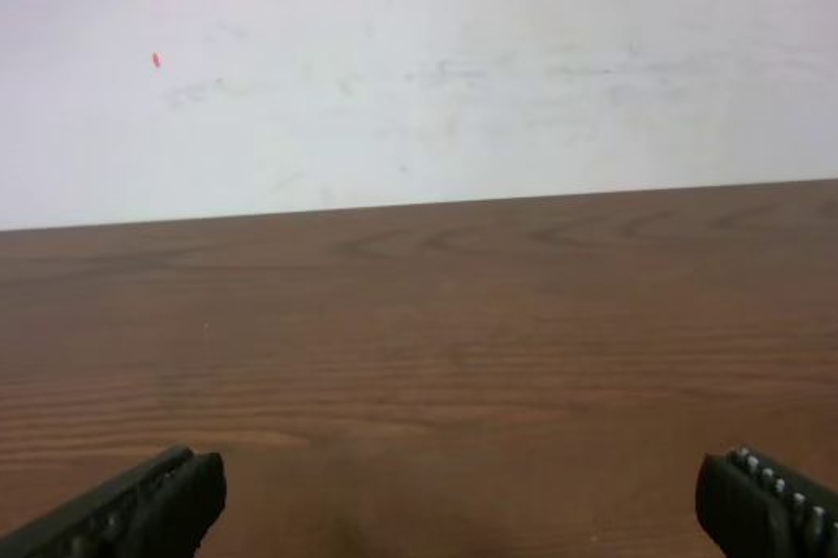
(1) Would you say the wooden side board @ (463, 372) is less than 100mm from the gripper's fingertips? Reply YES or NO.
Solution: NO
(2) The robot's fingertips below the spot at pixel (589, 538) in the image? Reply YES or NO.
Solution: NO
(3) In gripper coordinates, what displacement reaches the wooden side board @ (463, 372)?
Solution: left by 1mm, down by 139mm, forward by 233mm
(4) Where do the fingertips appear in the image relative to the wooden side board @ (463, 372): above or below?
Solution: below
